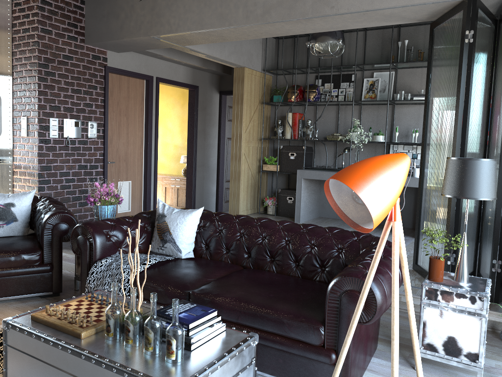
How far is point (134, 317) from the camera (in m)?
2.095
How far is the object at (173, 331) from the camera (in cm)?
200.2
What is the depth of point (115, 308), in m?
2.163
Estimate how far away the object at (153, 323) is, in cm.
207.1
